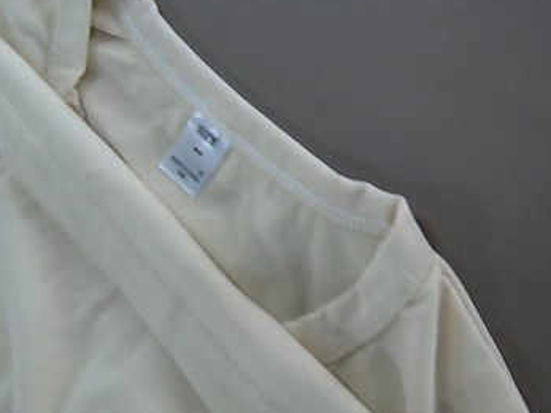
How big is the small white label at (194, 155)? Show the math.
Real span ≈ 2.5 cm
Opposite edges: (176, 182), (213, 128)
Apparent span = √((213 − 176)² + (182 − 128)²) = 65 px
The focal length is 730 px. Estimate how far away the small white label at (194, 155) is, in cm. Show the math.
Distance from the camera = focal length × real span ÷ apparent span = 730 × 2.5 ÷ 65 = 28.1 cm
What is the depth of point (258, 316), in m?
0.255
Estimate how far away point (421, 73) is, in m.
0.246
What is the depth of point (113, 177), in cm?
27.0
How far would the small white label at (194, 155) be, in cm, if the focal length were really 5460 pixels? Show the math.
Distance from the camera = focal length × real span ÷ apparent span = 5460 × 2.5 ÷ 65 = 210.0 cm
